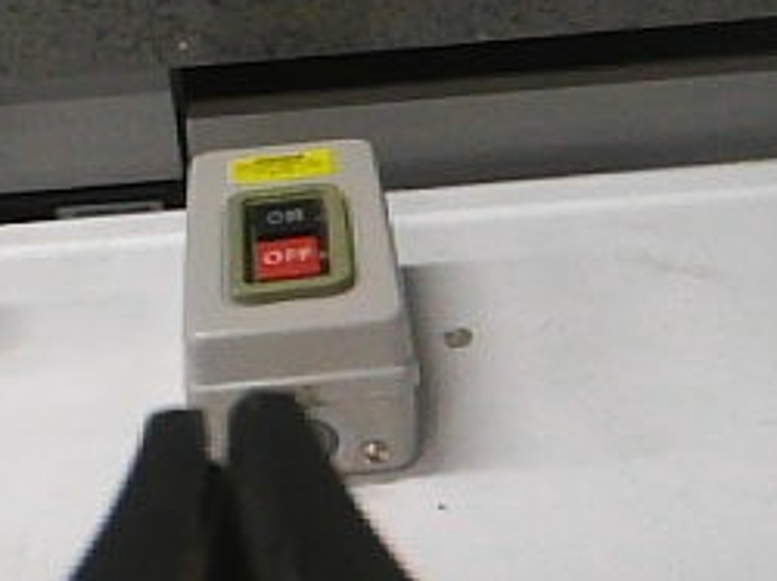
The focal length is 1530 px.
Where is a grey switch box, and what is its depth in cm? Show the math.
Location: (293, 274)
Endpoints: (186, 317), (406, 303)
Span in the image = √((406 - 186)² + (317 - 303)²) = 220 px
True span ≈ 5.6 cm
Distance = focal length · true span / span in the image = 1530 · 5.6 / 220 = 38.9 cm
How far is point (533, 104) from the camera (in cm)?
52.8
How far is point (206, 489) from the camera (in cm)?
9.6
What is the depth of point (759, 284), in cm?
45.9
